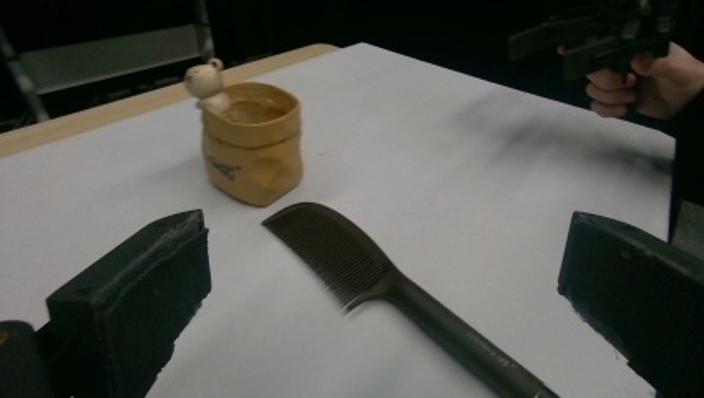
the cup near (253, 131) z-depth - 9.9 in
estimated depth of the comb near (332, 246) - 10.3 in
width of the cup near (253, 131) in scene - 3.0 in
